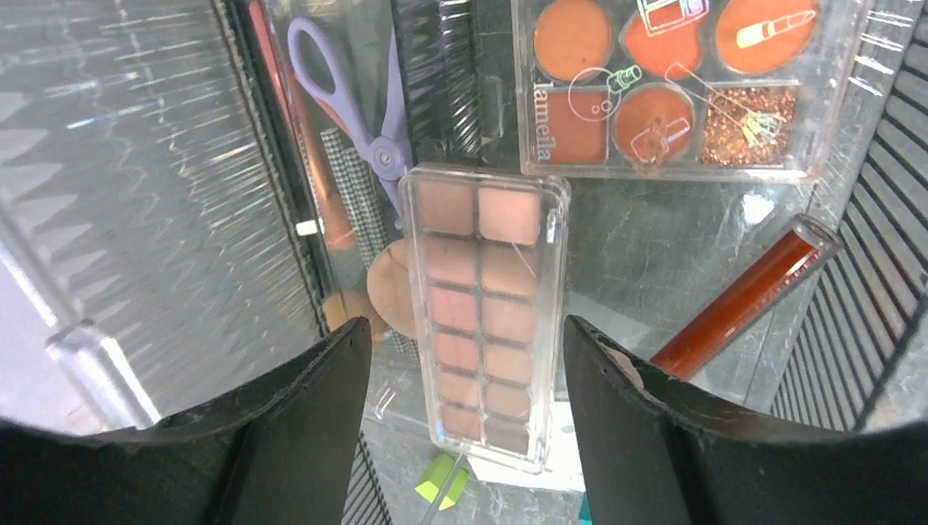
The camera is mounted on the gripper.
[request] Measure the gap from the fingertips to the lilac scissors. (Unit: inches) A rough figure will do.
[reply] approx. 3 inches
